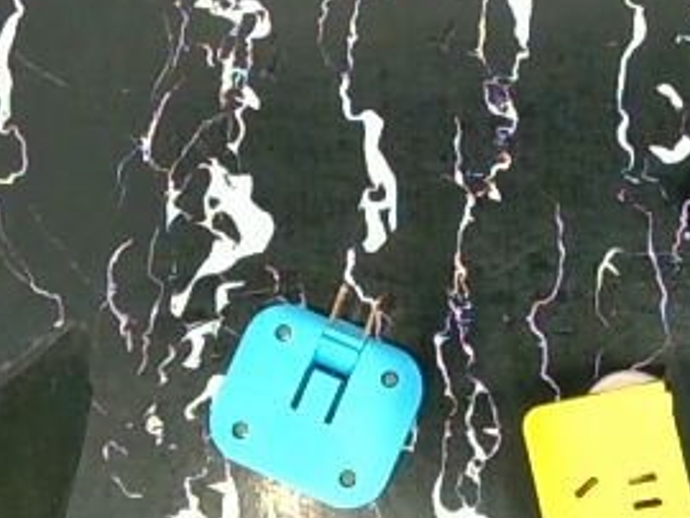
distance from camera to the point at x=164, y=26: 38 centimeters
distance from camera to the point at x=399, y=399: 34 centimeters
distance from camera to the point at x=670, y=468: 25 centimeters
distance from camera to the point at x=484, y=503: 34 centimeters
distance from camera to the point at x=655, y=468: 25 centimeters
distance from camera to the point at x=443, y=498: 34 centimeters
